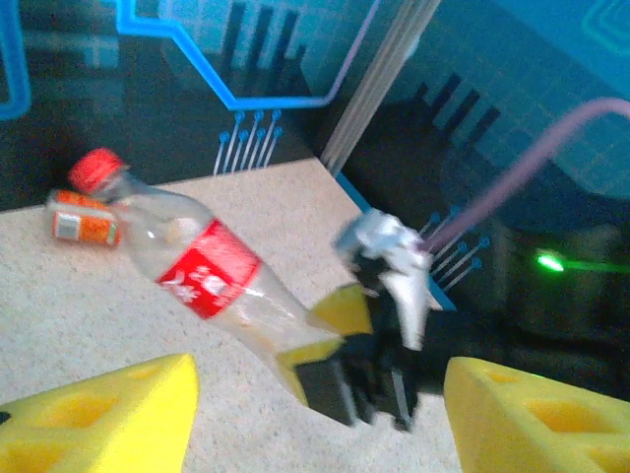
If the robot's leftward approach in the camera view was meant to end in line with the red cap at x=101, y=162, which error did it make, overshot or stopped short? Stopped short
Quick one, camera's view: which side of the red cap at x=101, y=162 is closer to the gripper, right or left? Right
